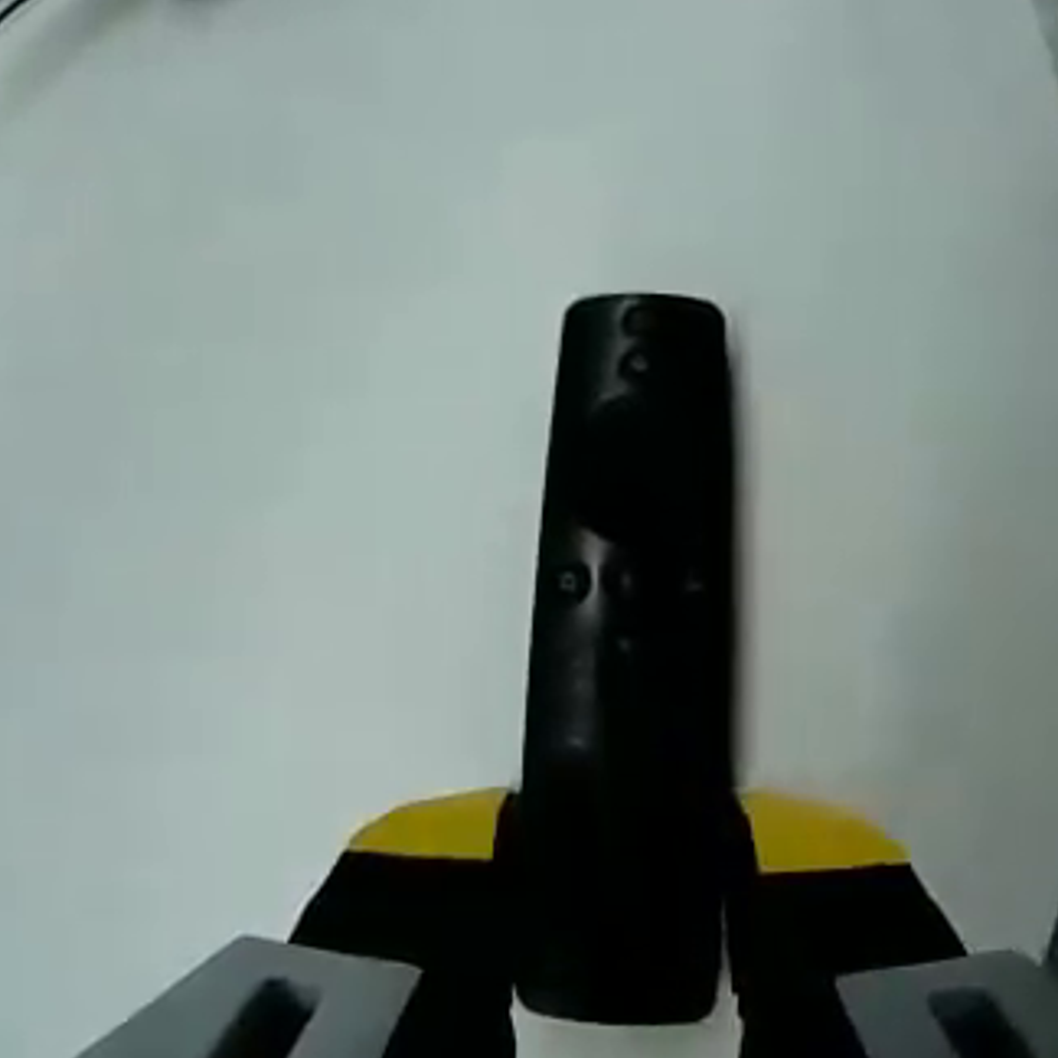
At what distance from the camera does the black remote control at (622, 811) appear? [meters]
0.102 m
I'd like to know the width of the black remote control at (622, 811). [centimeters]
3.6 cm
